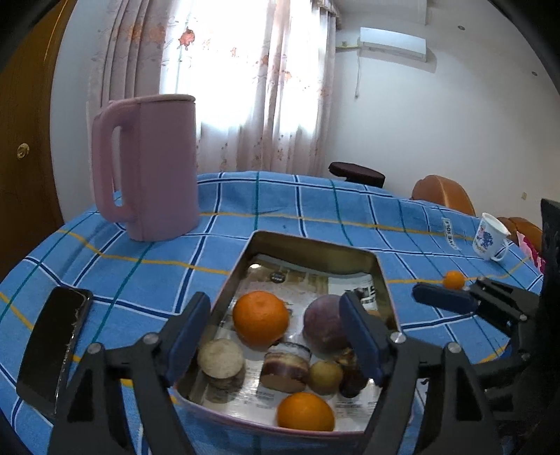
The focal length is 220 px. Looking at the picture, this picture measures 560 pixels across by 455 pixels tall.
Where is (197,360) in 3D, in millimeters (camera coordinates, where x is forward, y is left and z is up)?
(123, 52, -83)

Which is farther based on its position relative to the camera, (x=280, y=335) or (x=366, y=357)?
(x=280, y=335)

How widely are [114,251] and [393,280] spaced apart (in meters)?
0.401

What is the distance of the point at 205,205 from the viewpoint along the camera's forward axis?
1.293ft

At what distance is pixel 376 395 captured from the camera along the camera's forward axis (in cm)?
12.6

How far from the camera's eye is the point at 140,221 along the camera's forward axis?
0.268 m

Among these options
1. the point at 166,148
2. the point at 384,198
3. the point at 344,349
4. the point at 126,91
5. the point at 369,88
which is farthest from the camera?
the point at 369,88

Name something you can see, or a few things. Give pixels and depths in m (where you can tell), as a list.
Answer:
- metal tin (308, 245): 0.248 m
- dark purple round fruit (324, 327): 0.150 m
- dark phone (53, 350)
- white printed cup (490, 236)
- pink jug (154, 165): 0.244 m
- small yellowish fruit (326, 376): 0.130 m

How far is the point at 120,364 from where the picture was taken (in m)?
0.055

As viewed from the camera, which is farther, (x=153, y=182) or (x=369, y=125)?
(x=369, y=125)

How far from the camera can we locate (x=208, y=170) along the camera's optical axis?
1137mm

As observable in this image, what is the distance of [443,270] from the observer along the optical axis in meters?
0.290

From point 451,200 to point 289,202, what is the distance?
1350mm

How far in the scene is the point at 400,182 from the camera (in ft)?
7.068

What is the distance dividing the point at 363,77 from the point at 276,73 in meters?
1.432

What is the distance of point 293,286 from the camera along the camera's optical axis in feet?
0.781

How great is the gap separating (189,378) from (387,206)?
45.3cm

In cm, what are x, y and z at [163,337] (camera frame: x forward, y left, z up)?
(7.3, 4.5, -4.0)
